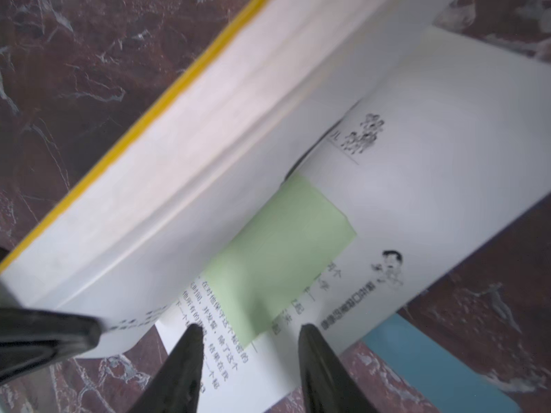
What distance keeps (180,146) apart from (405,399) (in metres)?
0.170

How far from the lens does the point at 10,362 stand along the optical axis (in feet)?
0.236

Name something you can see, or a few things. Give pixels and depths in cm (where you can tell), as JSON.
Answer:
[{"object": "open printed page", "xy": [443, 161]}, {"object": "blue sheet", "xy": [433, 368]}, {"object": "lifted pages", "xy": [210, 124], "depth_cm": 4.6}, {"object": "pale green sticky note", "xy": [282, 257]}]

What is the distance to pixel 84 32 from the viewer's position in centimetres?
20.1

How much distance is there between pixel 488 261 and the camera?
5.23 inches

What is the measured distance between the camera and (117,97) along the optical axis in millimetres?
189

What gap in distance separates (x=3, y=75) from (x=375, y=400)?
17.50 inches

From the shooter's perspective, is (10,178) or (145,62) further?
(10,178)

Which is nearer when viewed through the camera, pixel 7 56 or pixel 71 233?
pixel 71 233

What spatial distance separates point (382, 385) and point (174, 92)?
171 millimetres

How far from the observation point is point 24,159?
0.700ft

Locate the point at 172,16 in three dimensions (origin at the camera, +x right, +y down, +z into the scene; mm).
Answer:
(-86, -146, 180)

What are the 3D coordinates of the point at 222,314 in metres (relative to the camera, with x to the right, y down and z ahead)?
(-0.033, 0.060, 0.138)

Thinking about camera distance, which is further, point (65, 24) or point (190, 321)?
point (65, 24)

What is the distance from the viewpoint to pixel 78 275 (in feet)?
0.197

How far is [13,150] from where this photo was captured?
0.714 feet

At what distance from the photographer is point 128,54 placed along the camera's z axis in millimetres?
188

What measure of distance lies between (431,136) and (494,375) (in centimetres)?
11.8
